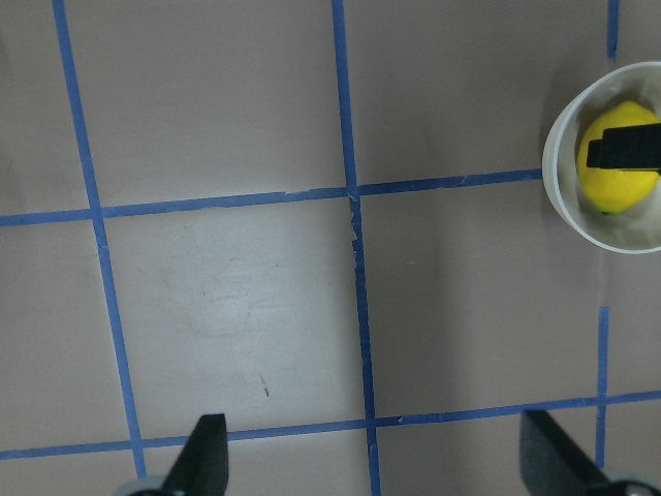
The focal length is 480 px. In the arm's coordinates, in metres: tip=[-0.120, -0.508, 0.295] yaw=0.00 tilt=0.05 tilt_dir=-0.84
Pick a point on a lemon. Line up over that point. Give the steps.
Lemon: pixel (614, 191)
Where the gripper would land: (338, 263)
Gap right in the image ≈ 0.231 m
Gap up in the image ≈ 0.065 m
Image right, in the arm's axes = (cos(yaw), sin(yaw)) = (cos(0.00), sin(0.00)) = (1.000, 0.000)
Image up, in the arm's axes = (-sin(yaw), cos(yaw)) = (0.000, 1.000)
Move = gap right · image right + gap up · image up = 0.231 · (1.000, 0.000) + 0.065 · (0.000, 1.000) = (0.231, 0.065) m
Target = tip + move = (-0.120, -0.508) + (0.231, 0.065) = (0.111, -0.443) m
Distance to move = √(0.231² + 0.065²) = 0.240 m
Lined up before the move (within 0.02 m)? 0.240 ≥ 0.02, so no
